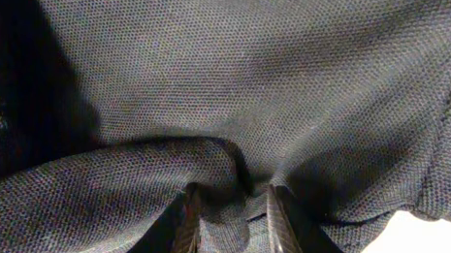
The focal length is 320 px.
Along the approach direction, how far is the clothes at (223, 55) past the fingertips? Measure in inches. approx. 0.7 in
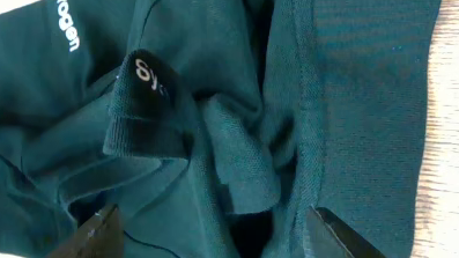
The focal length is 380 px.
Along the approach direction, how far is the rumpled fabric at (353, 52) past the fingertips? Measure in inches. approx. 3.8 in
